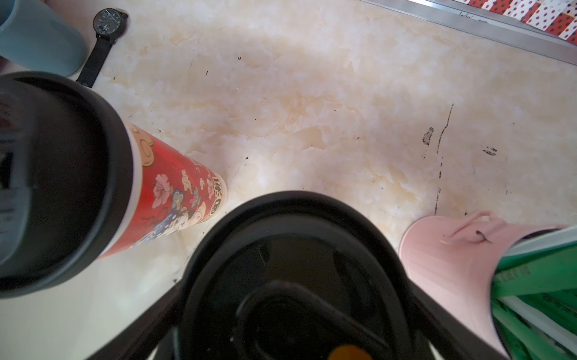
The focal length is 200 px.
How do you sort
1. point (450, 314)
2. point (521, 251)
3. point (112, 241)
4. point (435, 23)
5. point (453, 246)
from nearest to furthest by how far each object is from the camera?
point (450, 314) → point (112, 241) → point (521, 251) → point (453, 246) → point (435, 23)

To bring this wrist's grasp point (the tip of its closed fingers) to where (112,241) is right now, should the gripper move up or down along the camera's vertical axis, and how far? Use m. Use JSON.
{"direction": "up", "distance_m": 0.024}

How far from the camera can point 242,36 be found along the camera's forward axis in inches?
11.04

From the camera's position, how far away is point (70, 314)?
0.24 metres

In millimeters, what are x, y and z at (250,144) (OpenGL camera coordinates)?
(-51, 40, -261)

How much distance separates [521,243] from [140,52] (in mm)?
446

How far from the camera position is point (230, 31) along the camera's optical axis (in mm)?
282

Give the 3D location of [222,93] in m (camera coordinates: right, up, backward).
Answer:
(-0.091, 0.105, -0.271)

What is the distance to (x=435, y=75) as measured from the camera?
0.26m

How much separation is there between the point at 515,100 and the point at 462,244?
23.1cm

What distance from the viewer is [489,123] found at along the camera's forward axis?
9.99 inches

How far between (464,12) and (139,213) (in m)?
0.44

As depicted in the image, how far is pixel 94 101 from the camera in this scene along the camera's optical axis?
0.278 ft

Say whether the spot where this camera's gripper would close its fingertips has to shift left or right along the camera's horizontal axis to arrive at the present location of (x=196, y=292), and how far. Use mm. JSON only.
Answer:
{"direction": "left", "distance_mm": 32}

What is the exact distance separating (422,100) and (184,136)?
313 millimetres

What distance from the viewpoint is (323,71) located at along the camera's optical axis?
0.27 meters

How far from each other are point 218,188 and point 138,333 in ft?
0.56

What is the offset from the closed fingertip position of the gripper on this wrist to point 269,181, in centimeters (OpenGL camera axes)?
(-2.7, 4.6, -15.8)

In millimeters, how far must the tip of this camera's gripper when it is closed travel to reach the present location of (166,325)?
51

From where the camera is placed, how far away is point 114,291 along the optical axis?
0.24m

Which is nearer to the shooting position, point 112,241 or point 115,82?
point 112,241

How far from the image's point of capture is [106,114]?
85mm

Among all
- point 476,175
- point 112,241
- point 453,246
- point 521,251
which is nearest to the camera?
point 112,241

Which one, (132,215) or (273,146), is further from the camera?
(273,146)

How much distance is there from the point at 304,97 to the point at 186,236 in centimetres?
22.3

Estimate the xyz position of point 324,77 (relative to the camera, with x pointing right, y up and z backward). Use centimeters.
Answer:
(4.5, 12.4, -26.9)

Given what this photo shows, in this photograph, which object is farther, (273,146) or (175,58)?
(175,58)
